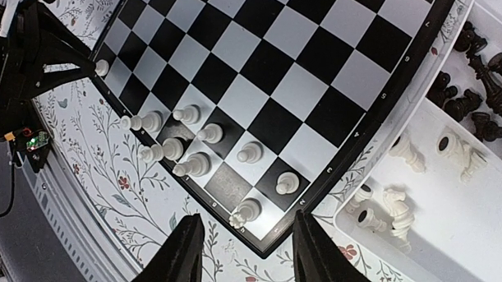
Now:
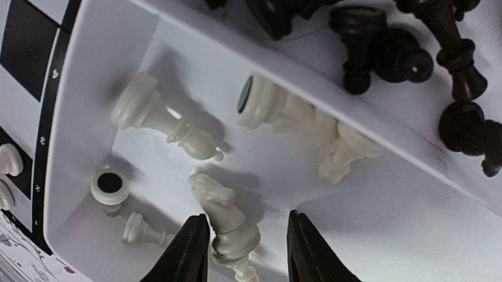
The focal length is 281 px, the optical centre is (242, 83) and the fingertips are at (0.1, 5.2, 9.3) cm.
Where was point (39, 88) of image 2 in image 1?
[341, 141]
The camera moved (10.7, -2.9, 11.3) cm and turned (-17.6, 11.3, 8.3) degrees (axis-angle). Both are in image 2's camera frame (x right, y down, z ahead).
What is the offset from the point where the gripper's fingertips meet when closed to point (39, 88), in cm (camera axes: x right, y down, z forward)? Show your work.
In image 1: (341, 141)
Lens distortion: too large to triangulate
Estimated depth ≈ 8.6 cm
Right of the camera ≈ -7.5 cm
Down from the camera ≈ 0.2 cm
Offset = (right, down, depth) - fingertips = (-7.5, 0.2, 8.6) - (0.1, 5.2, 9.3) = (-7.6, -5.0, -0.7) cm
Between the fingers? no
